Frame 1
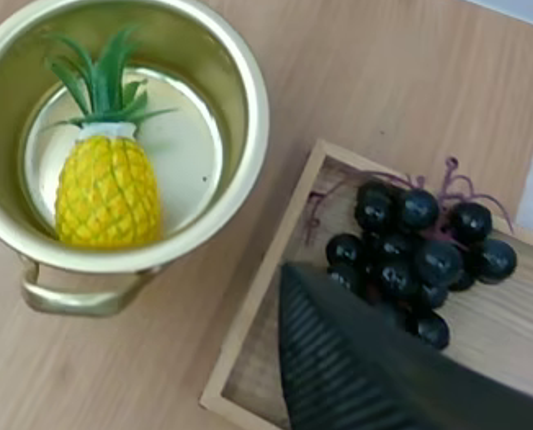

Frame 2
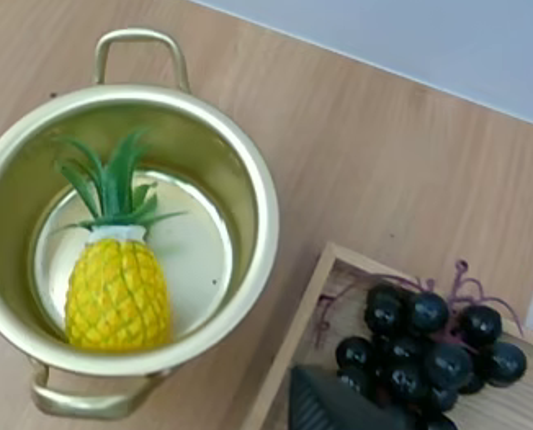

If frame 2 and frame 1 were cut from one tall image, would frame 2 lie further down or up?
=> up
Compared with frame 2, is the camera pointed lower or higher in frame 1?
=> lower
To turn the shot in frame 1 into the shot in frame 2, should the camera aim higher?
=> yes
